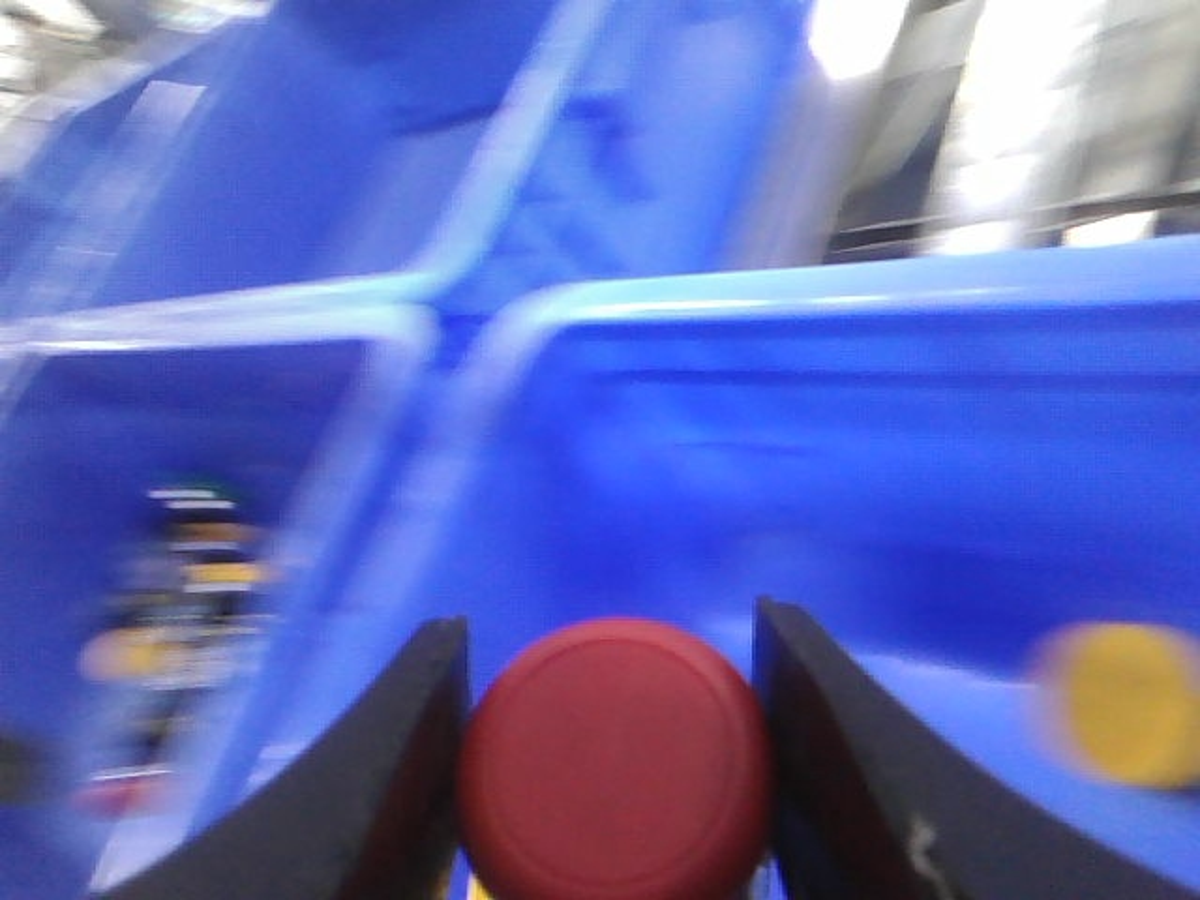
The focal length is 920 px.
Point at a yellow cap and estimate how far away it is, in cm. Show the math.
Position in the image: (1122, 679)
Edge pixels: (1122, 623), (1122, 782)
Apparent size = 782 - 623 = 159 px
Actual size ~ 3.7 cm
Depth = focal length * actual size / apparent size = 920 * 3.7 / 159 = 21.4 cm
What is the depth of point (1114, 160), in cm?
39.2
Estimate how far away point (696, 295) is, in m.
0.254
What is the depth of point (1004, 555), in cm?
32.3
